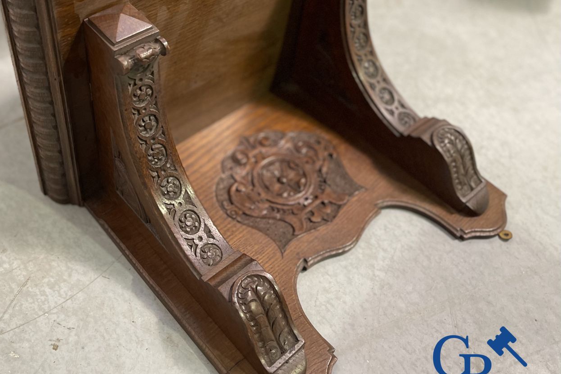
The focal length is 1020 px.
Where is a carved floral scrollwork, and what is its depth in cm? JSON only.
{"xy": [162, 158], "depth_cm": 93.3}
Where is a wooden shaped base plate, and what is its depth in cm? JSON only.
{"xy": [269, 251], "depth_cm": 99.8}
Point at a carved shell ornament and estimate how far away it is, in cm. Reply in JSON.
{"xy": [284, 184], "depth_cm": 106.6}
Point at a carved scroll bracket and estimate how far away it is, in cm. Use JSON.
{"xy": [180, 202], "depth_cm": 93.8}
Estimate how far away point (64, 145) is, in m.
0.974
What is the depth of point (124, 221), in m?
1.018
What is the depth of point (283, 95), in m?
1.168
